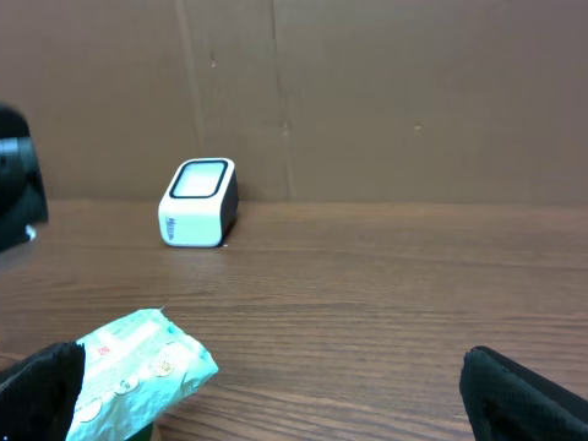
Along where the gripper points, the separation between its tips and the small white barcode scanner is 16.2 in.
Using the gripper's own axes, the move from the fingertips to the pale green packet is 2.6 in to the left, 3.3 in down and 3.3 in forward.
In this image, the small white barcode scanner sits on the gripper's left.
